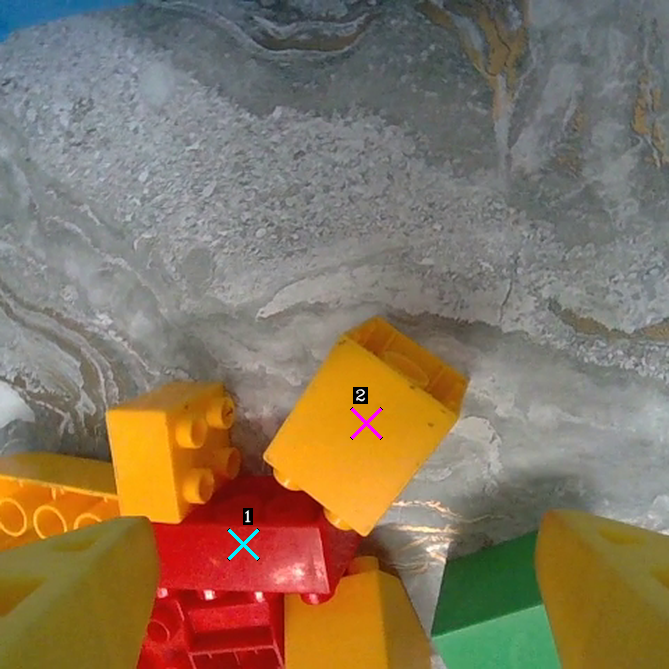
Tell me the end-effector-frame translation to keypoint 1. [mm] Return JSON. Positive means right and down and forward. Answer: {"right_mm": -26, "down_mm": 36, "forward_mm": 34}
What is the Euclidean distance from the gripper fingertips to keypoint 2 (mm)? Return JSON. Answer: {"result_mm": 34}
